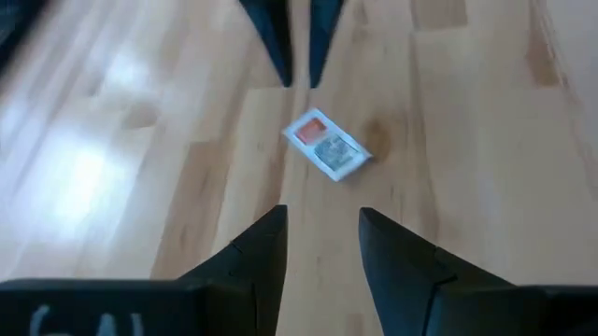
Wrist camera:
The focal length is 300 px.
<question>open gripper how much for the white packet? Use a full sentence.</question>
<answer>The width of the white packet is 3.2cm.</answer>
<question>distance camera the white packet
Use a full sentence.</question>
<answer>The distance between the lens and the white packet is 21.7cm.</answer>
